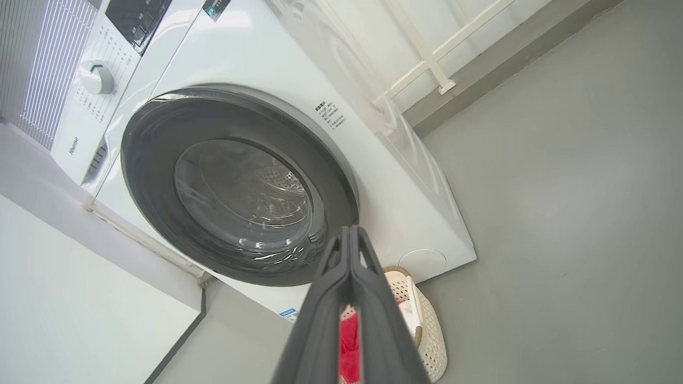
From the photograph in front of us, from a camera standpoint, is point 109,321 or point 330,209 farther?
point 109,321

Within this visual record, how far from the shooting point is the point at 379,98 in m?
0.65

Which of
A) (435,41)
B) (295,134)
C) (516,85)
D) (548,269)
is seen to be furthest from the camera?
(435,41)

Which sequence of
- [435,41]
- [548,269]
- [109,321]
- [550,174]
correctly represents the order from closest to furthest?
[548,269]
[550,174]
[435,41]
[109,321]

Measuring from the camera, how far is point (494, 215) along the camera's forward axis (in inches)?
25.07

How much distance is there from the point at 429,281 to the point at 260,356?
27.68 inches

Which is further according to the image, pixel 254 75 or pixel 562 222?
pixel 562 222

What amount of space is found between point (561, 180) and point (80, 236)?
2196mm

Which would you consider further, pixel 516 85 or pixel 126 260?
pixel 126 260

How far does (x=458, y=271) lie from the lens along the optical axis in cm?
60.2

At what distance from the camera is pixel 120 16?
1.261 feet

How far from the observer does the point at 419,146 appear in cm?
74.5

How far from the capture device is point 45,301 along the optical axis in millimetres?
1211

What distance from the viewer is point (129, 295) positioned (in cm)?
148.4

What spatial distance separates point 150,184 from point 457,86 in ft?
3.77

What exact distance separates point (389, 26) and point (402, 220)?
3.146ft

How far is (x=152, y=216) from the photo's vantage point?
1.841 ft

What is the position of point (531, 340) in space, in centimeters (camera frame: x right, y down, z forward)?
(31.2, 24.4, 41.3)

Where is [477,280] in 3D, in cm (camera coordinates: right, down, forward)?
(29.4, 19.3, 55.2)

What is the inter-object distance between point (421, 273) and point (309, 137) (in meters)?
0.42

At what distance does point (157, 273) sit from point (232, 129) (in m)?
1.69

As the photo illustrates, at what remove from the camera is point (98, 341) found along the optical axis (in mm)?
1341

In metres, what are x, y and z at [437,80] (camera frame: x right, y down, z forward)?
(0.428, -0.471, 1.131)
